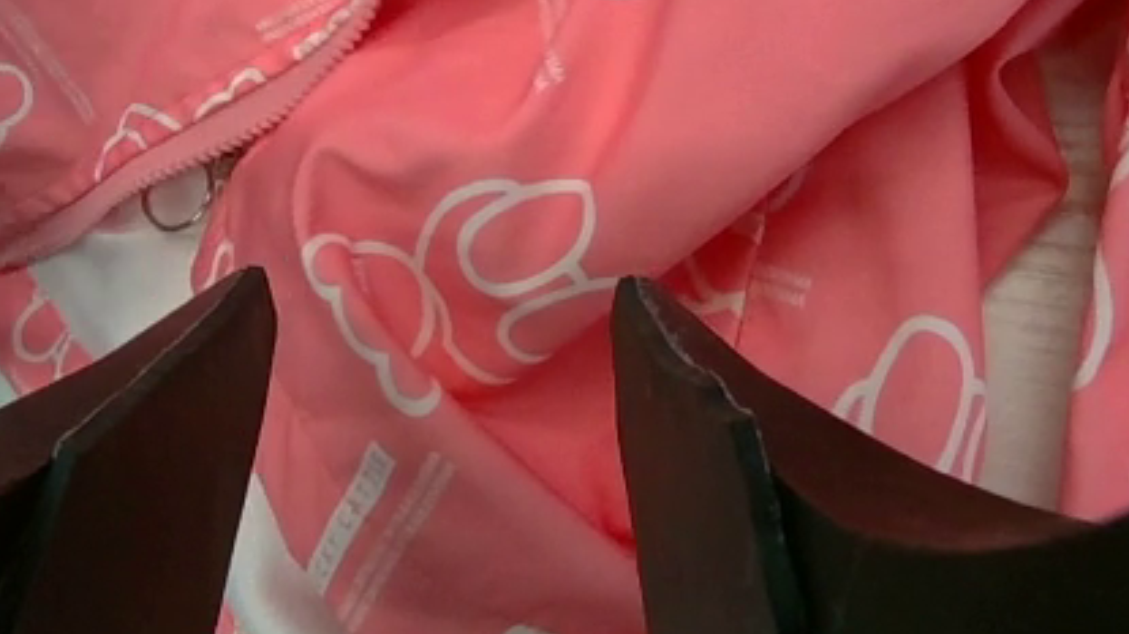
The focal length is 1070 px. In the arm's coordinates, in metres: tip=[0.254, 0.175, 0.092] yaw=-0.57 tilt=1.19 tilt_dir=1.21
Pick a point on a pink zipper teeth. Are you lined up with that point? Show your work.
Pink zipper teeth: at (232, 129)
Going straight down, the gripper lands at: (507, 321)
Offset right in the picture ≈ -0.082 m
Offset up in the picture ≈ 0.051 m
Picture right, in the arm's axes = (cos(yaw), sin(yaw)) = (cos(-0.57), sin(-0.57)) = (0.842, -0.540)
Picture up, in the arm's axes = (-sin(yaw), cos(yaw)) = (0.540, 0.842)
Move = offset right · picture right + offset up · picture up = -0.082 · (0.842, -0.540) + 0.051 · (0.540, 0.842) = (-0.042, 0.087) m
Goal = tip + move = (0.254, 0.175) + (-0.042, 0.087) = (0.212, 0.262) m
Distance to move = √((-0.042)² + 0.087²) = 0.097 m
Lined up (within 0.02 m)? 0.097 ≥ 0.02, so no
